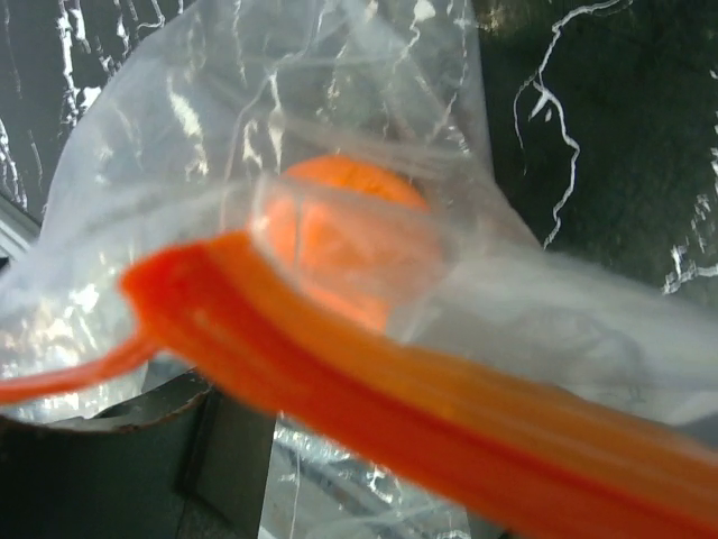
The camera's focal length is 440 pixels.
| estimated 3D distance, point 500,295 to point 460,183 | 1.9in. |
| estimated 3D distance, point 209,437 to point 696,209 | 6.0in. |
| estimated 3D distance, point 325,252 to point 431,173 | 2.0in. |
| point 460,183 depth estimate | 6.7in. |
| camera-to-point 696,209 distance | 5.3in. |
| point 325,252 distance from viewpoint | 6.8in. |
